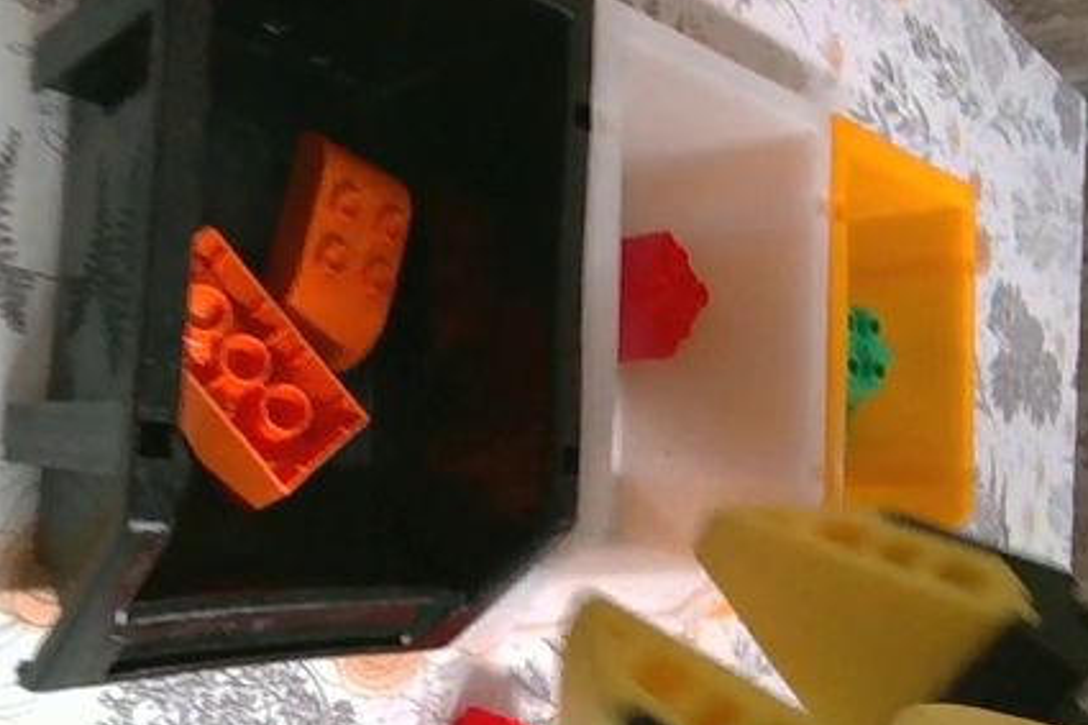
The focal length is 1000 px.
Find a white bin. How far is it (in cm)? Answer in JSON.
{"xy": [715, 160], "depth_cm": 36.0}
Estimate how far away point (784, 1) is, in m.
0.470
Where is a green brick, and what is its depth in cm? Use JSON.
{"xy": [869, 359], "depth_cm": 35.5}
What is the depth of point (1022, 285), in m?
0.645
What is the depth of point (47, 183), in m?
0.249
